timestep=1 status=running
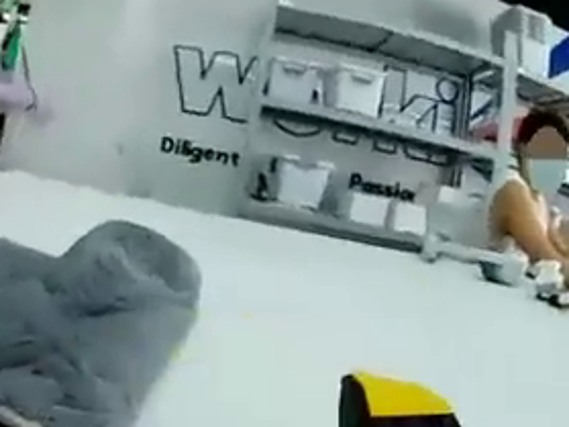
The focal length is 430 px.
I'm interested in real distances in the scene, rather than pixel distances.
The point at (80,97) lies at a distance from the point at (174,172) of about 0.80 m.
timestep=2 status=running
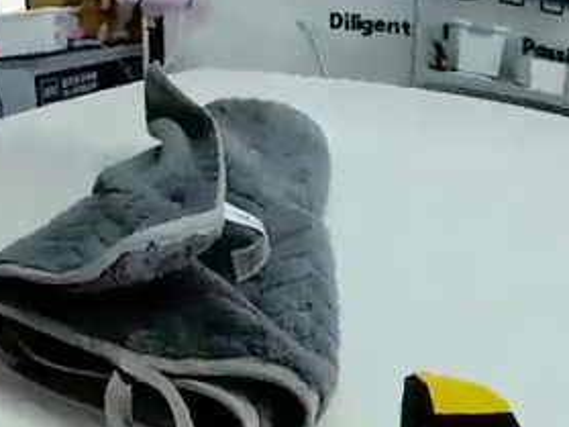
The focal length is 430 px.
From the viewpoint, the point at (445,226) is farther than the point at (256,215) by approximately 0.11 m.
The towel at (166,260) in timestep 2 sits 0.15 m from the camera.
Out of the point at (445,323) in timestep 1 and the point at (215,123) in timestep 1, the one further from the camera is the point at (215,123) in timestep 1.
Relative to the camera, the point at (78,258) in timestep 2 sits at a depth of 0.15 m.
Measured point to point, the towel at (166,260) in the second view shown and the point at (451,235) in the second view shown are 0.25 m apart.
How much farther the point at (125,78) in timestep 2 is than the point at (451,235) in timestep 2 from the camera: 2.15 m.
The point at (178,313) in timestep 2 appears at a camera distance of 0.15 m.
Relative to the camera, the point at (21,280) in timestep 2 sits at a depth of 0.14 m.
